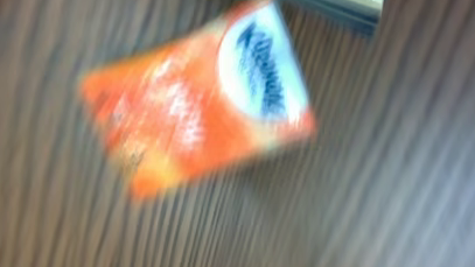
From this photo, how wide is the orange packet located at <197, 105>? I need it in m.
Somewhere near 0.056 m.
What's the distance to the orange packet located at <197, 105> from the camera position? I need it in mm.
That's 156 mm.
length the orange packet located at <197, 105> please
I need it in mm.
It comes to about 87 mm.
